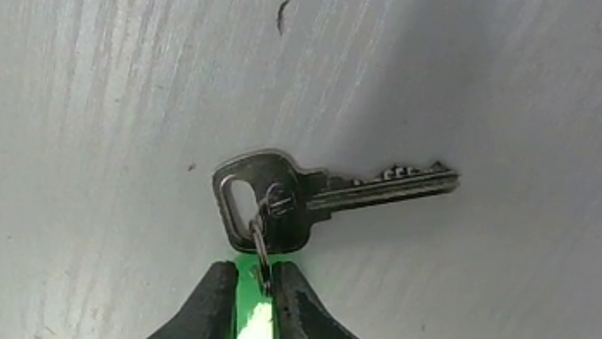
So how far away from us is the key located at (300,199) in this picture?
About 5.8 inches

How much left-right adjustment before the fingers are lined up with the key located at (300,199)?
Right by 0.4 inches

